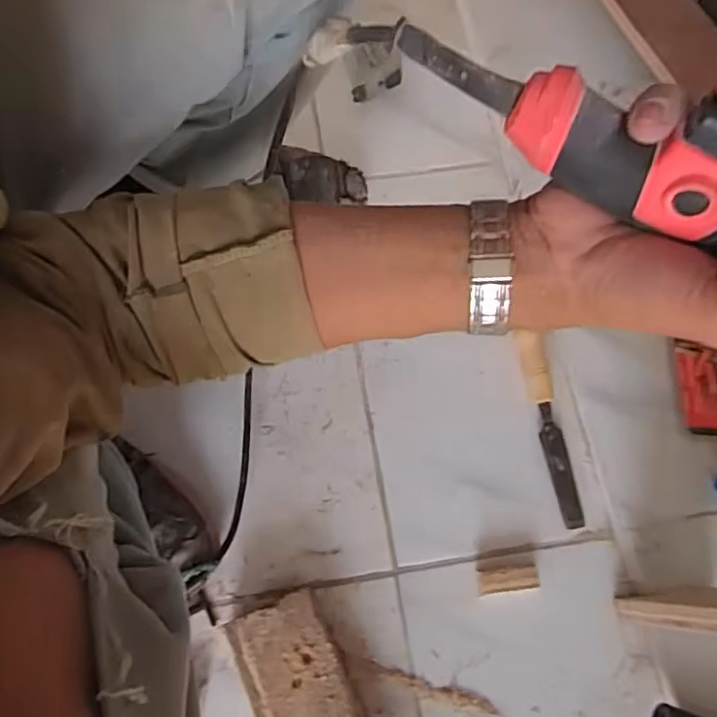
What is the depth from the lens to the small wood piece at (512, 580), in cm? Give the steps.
Edge pixels: (477, 583), (538, 576)
Actual span across the line of sight ~ 5.2 cm
Span in pixels = sqrt((538 - 477)**2 + (583 - 576)**2) = 61 px
Focal length ~ 600 px
Distance = focal length * actual span / span in pixels = 600 * 5.2 / 61 = 51.1 cm
